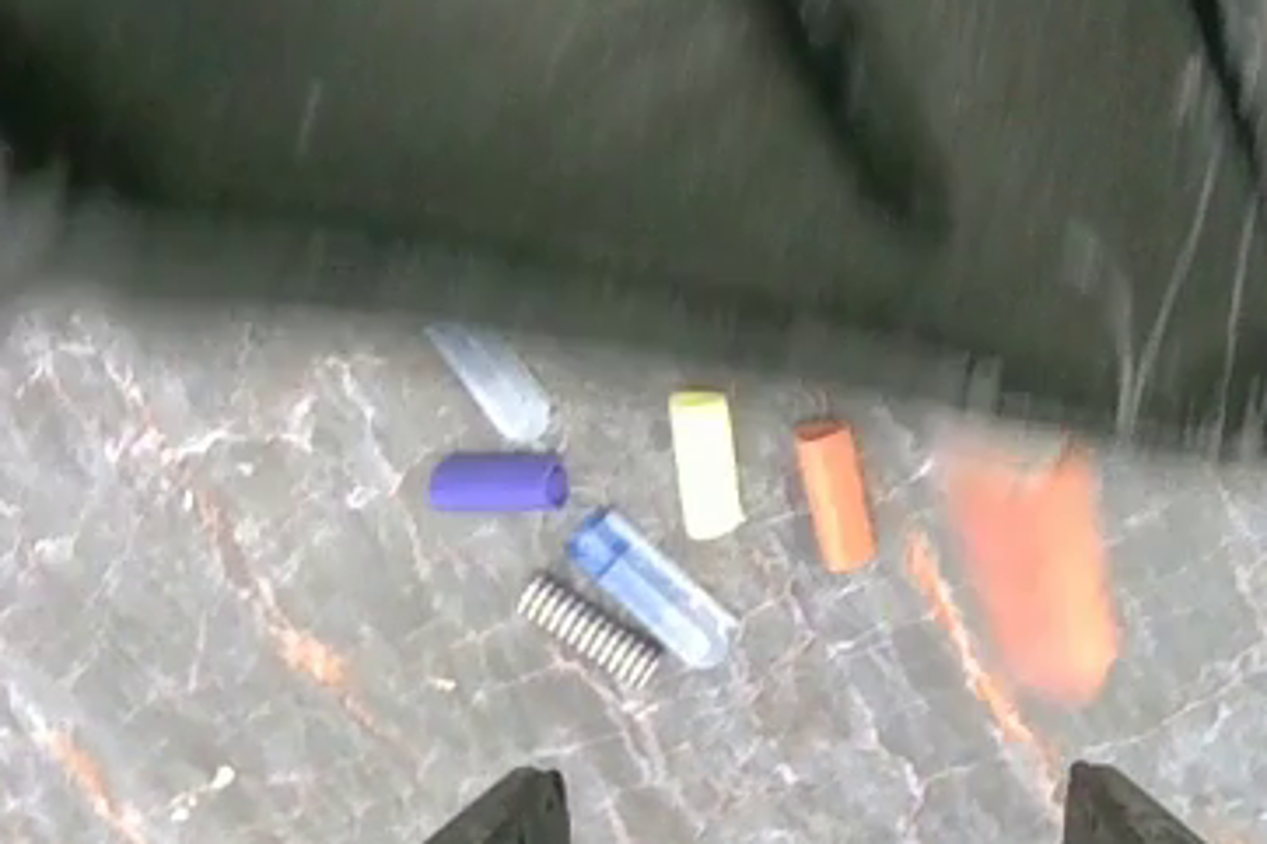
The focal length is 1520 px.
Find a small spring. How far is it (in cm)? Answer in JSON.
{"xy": [554, 604], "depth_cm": 35.7}
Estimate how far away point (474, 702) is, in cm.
38.5
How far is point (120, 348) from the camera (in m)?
0.366
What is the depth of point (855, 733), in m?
0.356
